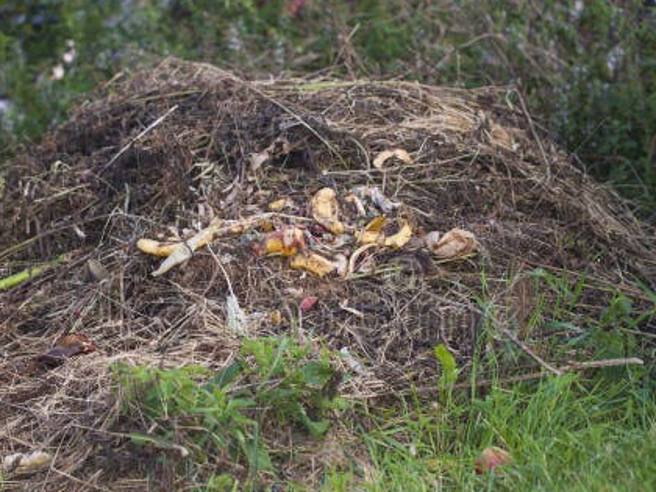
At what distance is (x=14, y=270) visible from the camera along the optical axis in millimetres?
5241

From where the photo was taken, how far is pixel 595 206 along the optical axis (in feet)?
17.9

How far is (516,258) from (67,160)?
2.20 meters

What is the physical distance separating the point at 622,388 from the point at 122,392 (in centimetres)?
176

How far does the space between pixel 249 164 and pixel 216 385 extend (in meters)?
1.55

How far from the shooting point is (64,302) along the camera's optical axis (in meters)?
4.92

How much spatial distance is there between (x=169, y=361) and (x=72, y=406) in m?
0.38

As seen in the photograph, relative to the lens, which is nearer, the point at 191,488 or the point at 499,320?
the point at 191,488

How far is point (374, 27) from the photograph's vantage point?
6.96 m

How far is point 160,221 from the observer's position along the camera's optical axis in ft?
16.8

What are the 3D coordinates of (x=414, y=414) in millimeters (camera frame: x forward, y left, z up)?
(4219, -306, -596)

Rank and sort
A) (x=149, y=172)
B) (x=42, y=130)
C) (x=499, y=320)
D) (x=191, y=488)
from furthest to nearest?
(x=42, y=130) → (x=149, y=172) → (x=499, y=320) → (x=191, y=488)

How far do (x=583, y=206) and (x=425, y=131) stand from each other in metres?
0.81

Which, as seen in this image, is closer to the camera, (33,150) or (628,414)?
(628,414)

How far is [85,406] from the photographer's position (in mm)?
4222

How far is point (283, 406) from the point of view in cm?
406

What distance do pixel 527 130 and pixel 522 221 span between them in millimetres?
922

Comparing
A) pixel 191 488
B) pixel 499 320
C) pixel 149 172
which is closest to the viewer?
pixel 191 488

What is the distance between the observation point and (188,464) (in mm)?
3899

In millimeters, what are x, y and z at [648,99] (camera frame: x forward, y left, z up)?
(6181, -1636, 747)

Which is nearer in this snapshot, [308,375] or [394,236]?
[308,375]

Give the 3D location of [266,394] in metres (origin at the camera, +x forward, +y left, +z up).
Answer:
(4.03, 0.21, -0.50)

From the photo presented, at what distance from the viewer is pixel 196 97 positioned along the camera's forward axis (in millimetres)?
5728
